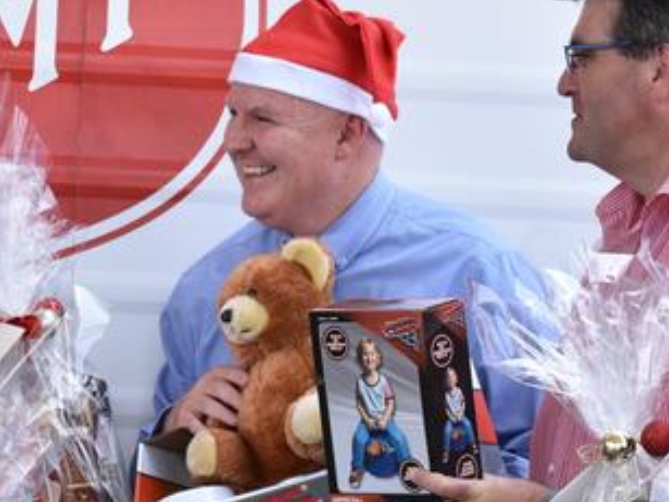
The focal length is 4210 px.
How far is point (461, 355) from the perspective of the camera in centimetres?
663

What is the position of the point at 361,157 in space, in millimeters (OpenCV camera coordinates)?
(50, -172, 7744)

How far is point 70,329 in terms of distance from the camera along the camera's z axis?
24.5 ft

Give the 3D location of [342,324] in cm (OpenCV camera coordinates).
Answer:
(1, 11, 655)

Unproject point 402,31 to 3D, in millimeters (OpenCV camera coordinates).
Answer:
(128, -409, 7858)

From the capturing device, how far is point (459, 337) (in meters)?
6.63

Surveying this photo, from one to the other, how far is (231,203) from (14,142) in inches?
18.5

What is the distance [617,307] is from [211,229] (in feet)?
6.04

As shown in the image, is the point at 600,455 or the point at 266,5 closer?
the point at 600,455

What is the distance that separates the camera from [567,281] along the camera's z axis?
6384mm

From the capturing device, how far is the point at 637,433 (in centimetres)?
613

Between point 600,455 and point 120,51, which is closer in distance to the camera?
point 600,455

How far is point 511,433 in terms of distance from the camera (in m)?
7.49

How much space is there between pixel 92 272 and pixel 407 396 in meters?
1.42

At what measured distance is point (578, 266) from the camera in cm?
636

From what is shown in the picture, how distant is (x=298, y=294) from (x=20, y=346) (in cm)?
52

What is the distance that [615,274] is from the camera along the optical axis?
20.5 feet

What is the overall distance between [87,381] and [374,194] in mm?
644

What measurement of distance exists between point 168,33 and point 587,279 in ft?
5.98

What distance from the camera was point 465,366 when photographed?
6.64 m

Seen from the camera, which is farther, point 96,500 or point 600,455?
point 96,500
